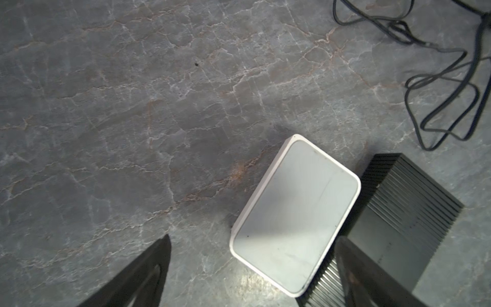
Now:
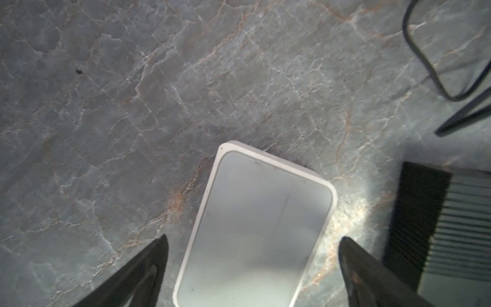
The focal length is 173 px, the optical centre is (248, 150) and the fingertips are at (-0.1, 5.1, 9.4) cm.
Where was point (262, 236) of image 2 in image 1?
[307, 206]
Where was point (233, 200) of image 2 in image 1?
[294, 173]
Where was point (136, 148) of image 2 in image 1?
[220, 125]
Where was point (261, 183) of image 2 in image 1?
[315, 166]
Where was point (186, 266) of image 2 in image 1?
[244, 221]
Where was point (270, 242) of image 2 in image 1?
[313, 210]
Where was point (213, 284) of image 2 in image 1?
[264, 235]
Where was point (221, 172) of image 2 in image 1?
[290, 152]
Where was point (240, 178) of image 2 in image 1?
[302, 159]
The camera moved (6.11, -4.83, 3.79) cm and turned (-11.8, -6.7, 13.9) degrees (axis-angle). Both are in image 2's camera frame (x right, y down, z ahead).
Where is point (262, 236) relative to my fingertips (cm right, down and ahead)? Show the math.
Match in image 1: (307, 206)
Lens distortion: small
Corrected for the turn = (307, 206) rotated by (11.8, 6.7, -13.9) degrees = (336, 153)
Parallax in y = 153 − 236 = -83 px
Pixels from centre = 153 − 150 = 3 px
Depth = (focal length × move down − pixels from centre × move ahead) ÷ parallax = (173 × (-4.83) − 3 × 3.79) ÷ (-83) = (-835.59 − 11.37) ÷ (-83) = -846.96 ÷ (-83) = 10.2 cm
Right of the camera ≈ 0.8 cm
Down from the camera ≈ 4.7 cm
From the fingertips = (right, down, depth) − fingertips = (0.8, 4.7, 10.2) − (-0.1, 5.1, 9.4) = (0.9, -0.4, 0.8) cm
Between the fingers? maybe
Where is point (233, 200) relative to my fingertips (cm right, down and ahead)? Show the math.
Match in image 1: (294, 173)
Lens distortion: small
Corrected for the turn = (294, 173) rotated by (11.8, 6.7, -13.9) degrees = (316, 123)
Parallax in x = 316 − 233 = 83 px
Pixels from centre = 316 − 248 = 68 px
Depth = (focal length × move right − pixels from centre × move ahead) ÷ parallax = (173 × 6.11 − 68 × 3.79) ÷ 83 = (1057.03 − 257.72) ÷ 83 = 799.31 ÷ 83 = 9.6 cm
Right of the camera ≈ -0.8 cm
Down from the camera ≈ 2.6 cm
From the fingertips = (right, down, depth) − fingertips = (-0.8, 2.6, 9.6) − (-0.1, 5.1, 9.4) = (-0.7, -2.5, 0.2) cm
Between the fingers? no
